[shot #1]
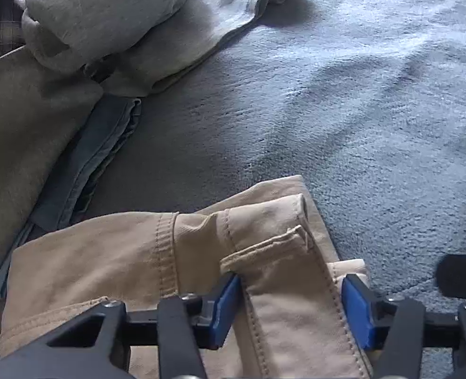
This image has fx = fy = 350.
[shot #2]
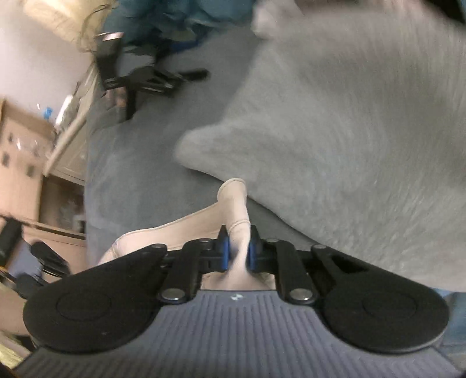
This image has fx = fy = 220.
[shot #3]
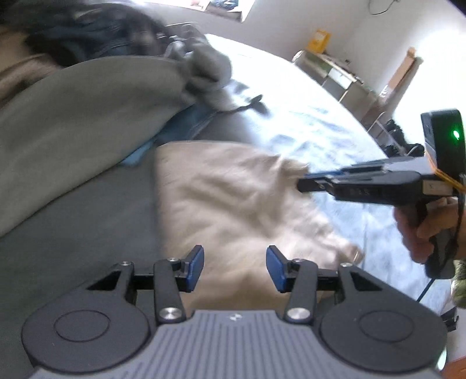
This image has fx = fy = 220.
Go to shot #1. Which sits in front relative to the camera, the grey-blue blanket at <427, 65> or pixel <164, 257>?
Pixel <164, 257> is closer.
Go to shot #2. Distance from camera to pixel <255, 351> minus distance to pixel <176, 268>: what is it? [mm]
Estimated -33 mm.
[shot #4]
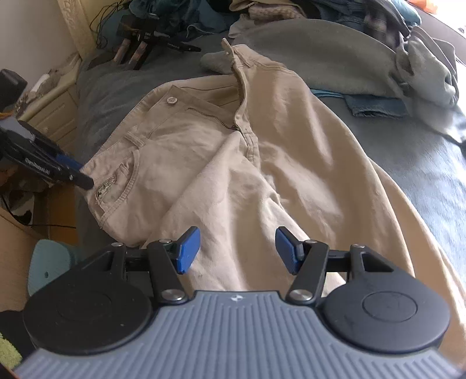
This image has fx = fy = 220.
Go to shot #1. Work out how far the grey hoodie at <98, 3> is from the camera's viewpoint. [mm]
231 mm.
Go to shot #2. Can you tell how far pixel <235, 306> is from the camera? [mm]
It's about 57 mm away.
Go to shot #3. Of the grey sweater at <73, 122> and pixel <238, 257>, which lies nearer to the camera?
Looks like pixel <238, 257>.
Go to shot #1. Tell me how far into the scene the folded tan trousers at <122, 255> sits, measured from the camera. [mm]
169 mm, roughly.
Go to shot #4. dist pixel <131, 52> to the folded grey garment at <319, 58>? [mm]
530 mm
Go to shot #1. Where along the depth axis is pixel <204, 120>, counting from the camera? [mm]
271 mm from the camera.
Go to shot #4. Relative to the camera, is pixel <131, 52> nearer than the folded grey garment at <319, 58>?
No.
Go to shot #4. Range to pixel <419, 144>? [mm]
That's 293 mm.
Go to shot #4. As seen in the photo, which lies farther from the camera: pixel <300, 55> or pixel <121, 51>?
My answer is pixel <121, 51>.
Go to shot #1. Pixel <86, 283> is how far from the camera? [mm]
Around 166 mm.
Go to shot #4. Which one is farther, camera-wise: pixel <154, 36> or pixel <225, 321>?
Pixel <154, 36> is the more distant one.
